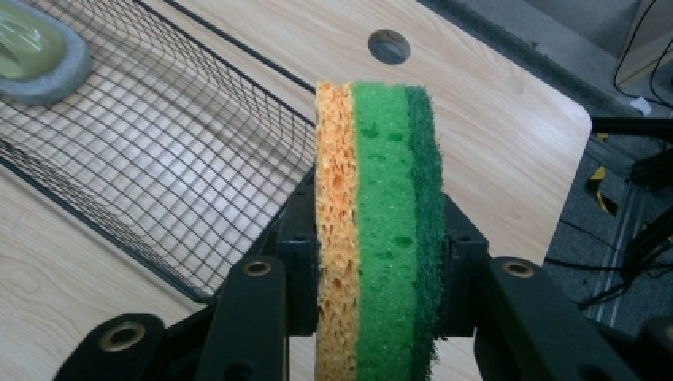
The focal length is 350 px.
lens-to-pixel (27, 118) distance	29 centimetres
far object the sponge located at (381, 221) vs pixel (67, 275)	pixel (67, 275)
